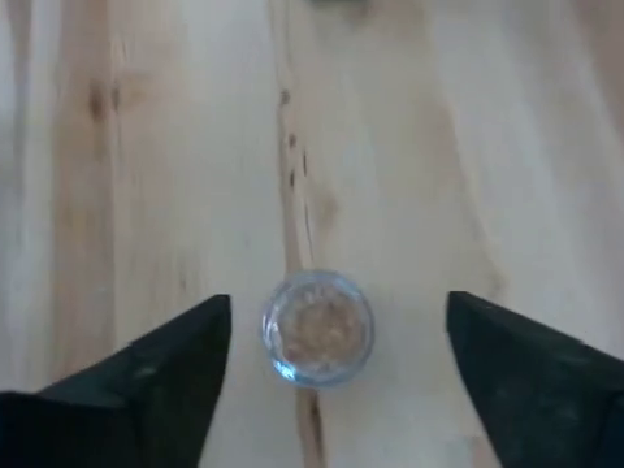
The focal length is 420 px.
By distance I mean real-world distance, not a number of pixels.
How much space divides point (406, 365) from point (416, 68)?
0.165m

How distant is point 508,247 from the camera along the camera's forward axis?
0.217 meters

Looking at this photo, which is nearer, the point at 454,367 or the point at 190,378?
the point at 190,378

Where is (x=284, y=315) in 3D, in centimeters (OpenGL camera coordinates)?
(-1.3, -3.8, -19.8)

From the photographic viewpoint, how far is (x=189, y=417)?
0.250ft

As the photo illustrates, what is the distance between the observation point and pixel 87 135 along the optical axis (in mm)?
217

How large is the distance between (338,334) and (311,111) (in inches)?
4.72

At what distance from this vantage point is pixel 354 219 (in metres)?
0.215

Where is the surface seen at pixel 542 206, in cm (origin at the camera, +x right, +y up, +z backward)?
(12.1, 1.5, -22.5)

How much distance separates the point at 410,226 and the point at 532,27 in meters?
0.154

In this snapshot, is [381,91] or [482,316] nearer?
[482,316]

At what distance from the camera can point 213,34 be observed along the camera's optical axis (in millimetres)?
240

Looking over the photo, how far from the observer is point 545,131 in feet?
0.783

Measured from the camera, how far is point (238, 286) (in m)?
0.201

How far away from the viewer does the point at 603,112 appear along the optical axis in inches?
9.65

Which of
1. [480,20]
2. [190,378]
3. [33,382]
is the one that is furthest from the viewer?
[480,20]

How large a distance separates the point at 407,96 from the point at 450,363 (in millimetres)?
144
